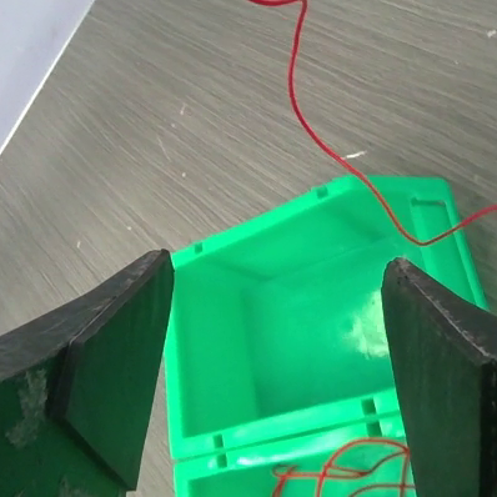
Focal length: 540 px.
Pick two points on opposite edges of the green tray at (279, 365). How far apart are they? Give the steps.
Real size ≈ 12.0 cm
Edge pixels: (287, 202), (339, 425)
Apparent size = √((339 − 287)² + (425 − 202)²) = 229 px
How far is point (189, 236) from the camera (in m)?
0.45
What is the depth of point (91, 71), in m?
0.60
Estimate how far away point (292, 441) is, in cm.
26.4
